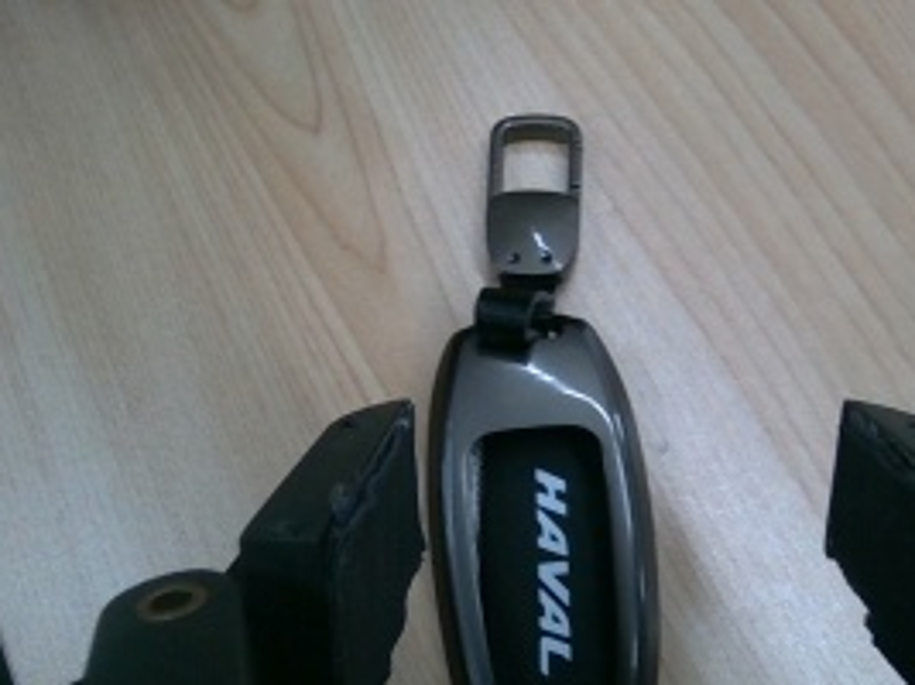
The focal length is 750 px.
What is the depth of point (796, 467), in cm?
15.7
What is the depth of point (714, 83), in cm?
18.1
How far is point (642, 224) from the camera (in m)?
0.171
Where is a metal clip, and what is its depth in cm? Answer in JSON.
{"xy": [532, 217], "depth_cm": 16.0}
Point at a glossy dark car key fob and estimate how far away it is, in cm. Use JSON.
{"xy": [539, 484], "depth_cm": 14.1}
